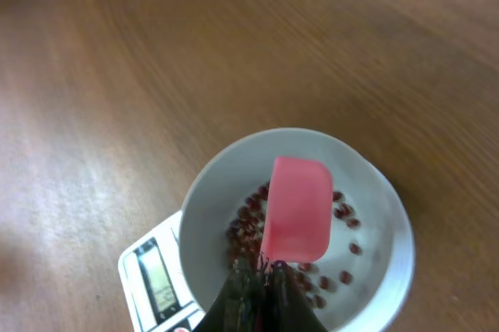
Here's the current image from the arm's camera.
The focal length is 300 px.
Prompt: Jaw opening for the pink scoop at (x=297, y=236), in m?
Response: Approx. 0.023 meters.

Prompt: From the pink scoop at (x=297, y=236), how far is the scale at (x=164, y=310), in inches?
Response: Approx. 6.8 inches.

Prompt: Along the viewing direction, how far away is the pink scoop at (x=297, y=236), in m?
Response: Approx. 0.107 meters.

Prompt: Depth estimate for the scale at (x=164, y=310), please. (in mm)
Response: Approx. 228 millimeters.

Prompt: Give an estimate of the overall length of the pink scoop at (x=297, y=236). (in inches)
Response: Approx. 1.5 inches.

